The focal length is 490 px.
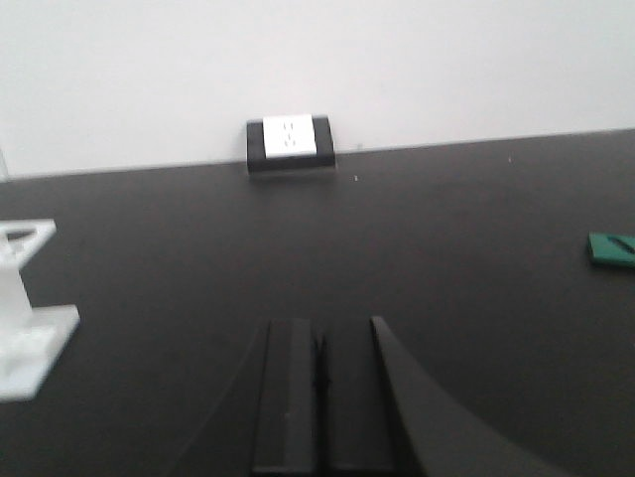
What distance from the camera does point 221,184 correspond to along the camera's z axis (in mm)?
718

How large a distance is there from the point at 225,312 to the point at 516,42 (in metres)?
0.73

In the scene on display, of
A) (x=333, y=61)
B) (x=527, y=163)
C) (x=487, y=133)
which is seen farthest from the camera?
(x=487, y=133)

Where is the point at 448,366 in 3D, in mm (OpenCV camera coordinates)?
(96, 103, 352)

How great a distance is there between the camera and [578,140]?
799mm

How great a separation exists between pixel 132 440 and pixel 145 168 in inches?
22.34

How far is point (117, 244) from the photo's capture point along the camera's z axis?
1.856 feet

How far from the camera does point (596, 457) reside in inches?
10.87

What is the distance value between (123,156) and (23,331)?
53.8 cm

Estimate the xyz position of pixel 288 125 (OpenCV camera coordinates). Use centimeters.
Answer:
(-4.6, -16.2, 81.9)

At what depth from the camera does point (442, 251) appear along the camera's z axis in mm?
506

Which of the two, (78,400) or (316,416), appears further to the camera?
(78,400)

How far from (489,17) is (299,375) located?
2.941 feet

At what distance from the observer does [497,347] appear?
368 mm

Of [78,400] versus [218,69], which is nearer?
[78,400]

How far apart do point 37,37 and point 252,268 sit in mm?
584

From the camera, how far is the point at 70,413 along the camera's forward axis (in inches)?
12.98

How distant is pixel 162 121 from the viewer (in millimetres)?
862

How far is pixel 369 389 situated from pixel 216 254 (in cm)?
45.3

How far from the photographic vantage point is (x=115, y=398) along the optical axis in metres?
0.34

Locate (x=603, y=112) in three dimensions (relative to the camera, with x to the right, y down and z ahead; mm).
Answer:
(553, -210, 947)

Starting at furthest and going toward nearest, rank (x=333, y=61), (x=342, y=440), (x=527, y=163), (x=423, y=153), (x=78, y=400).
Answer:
(x=333, y=61) > (x=423, y=153) > (x=527, y=163) > (x=78, y=400) > (x=342, y=440)

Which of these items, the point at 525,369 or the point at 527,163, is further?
the point at 527,163
